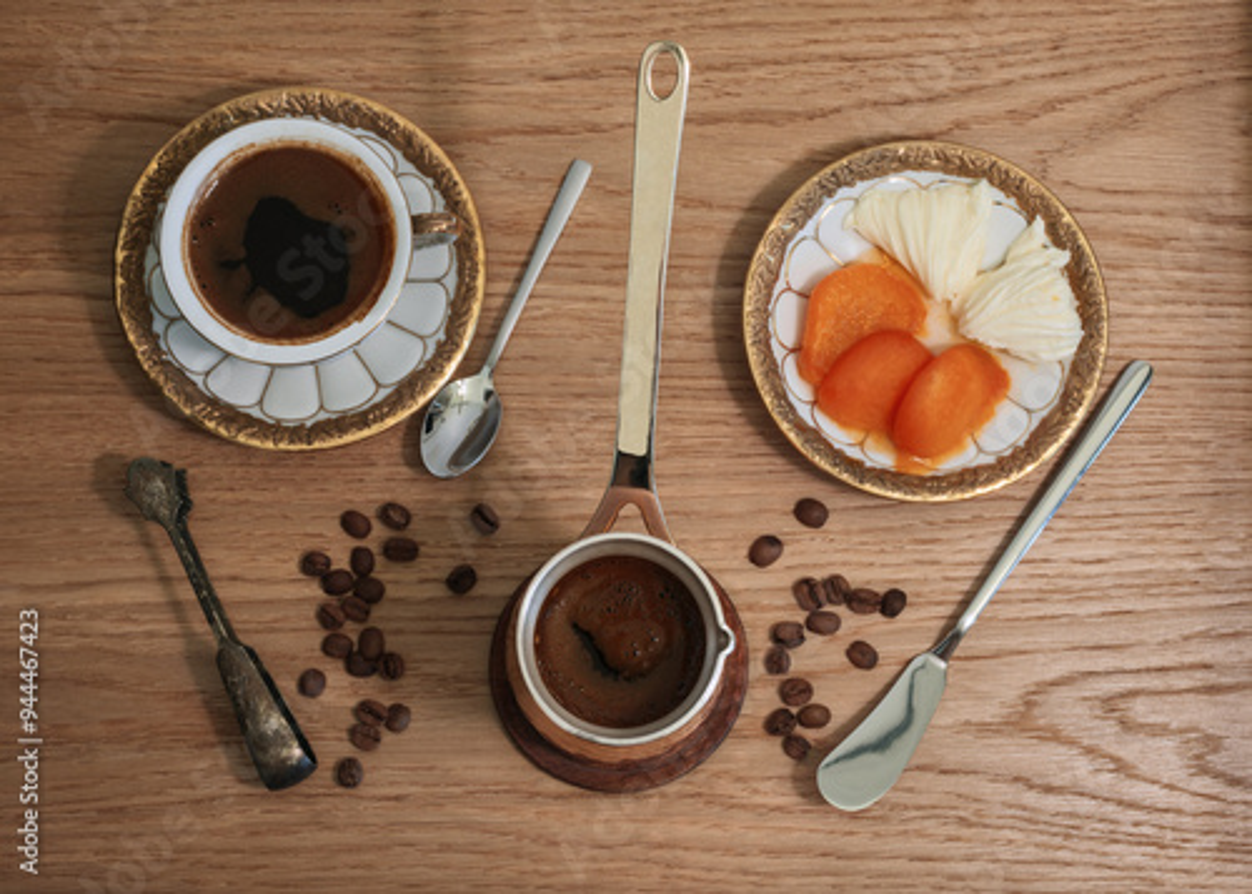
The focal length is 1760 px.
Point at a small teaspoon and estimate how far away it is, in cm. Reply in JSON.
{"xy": [477, 394], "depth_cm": 58.5}
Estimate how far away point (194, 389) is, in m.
0.570
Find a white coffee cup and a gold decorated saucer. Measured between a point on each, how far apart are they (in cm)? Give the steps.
White coffee cup: pixel (304, 138), depth ≈ 55.2 cm
Gold decorated saucer: pixel (346, 374), depth ≈ 57.1 cm
Difference across the image ≈ 7.4 cm
Depth difference = 57.1 − 55.2 = 1.9 cm
Straight-line distance = √(difference across the image² + depth difference²) = √(7.4² + 1.9²) = 7.6 cm
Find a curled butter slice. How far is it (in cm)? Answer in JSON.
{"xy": [930, 231], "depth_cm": 57.2}
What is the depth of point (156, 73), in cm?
59.6
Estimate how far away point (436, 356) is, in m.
0.574
